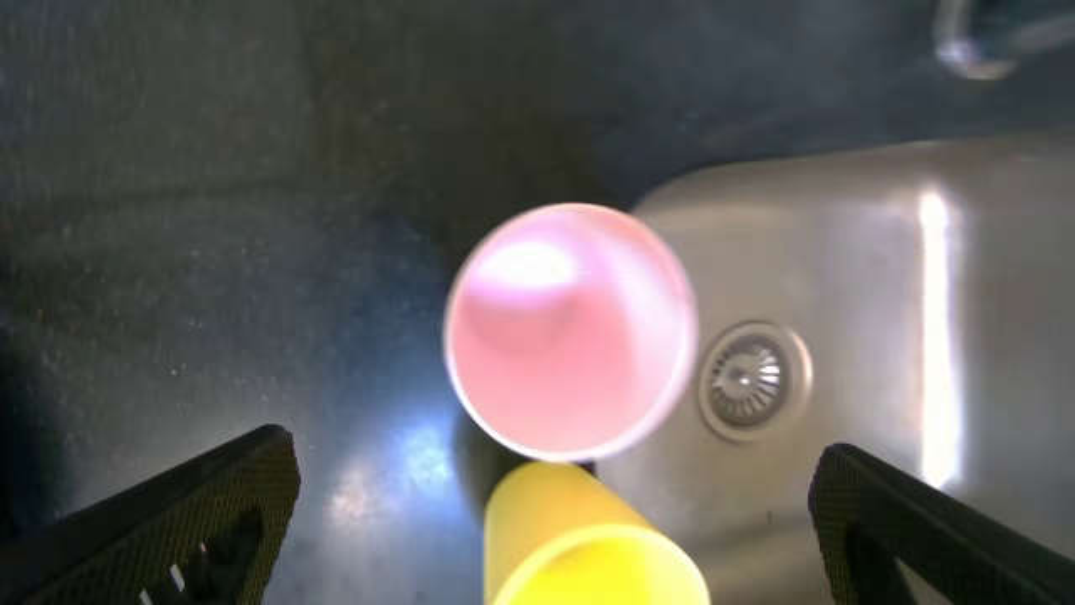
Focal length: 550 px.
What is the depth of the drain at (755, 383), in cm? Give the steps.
Real span ≈ 6.1 cm
Edge pixels: (755, 321), (755, 437)
Span in the image = 437 - 321 = 116 px
Depth = focal length × real span / span in the image = 550 × 6.1 / 116 = 28.9 cm
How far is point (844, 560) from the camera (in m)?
0.09
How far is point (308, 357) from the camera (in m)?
0.23
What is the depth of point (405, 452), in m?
0.24
